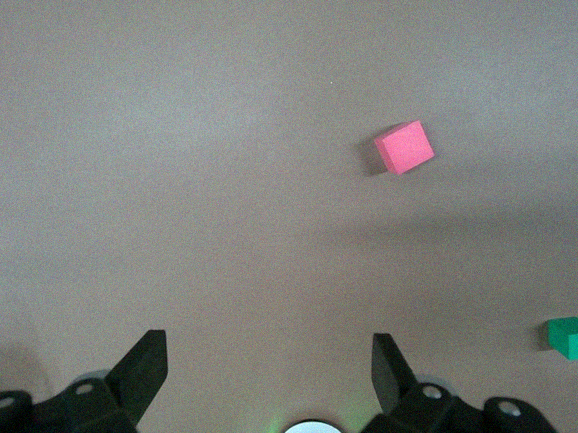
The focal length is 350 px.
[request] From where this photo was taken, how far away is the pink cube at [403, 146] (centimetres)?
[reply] approximately 51.3 cm
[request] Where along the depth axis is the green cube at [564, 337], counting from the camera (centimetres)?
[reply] approximately 59.9 cm
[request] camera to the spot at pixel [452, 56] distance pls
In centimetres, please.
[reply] approximately 53.8 cm
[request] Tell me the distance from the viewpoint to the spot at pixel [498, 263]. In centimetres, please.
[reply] approximately 61.1 cm
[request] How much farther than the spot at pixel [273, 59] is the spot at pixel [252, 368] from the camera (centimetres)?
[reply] approximately 12.4 cm
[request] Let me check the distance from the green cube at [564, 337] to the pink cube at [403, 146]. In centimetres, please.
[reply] approximately 44.6 cm
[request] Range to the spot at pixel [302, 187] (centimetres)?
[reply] approximately 59.0 cm
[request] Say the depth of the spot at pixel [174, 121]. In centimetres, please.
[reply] approximately 57.1 cm
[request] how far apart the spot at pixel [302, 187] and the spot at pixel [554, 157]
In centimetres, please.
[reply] approximately 41.7 cm
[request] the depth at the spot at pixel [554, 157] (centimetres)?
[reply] approximately 56.8 cm
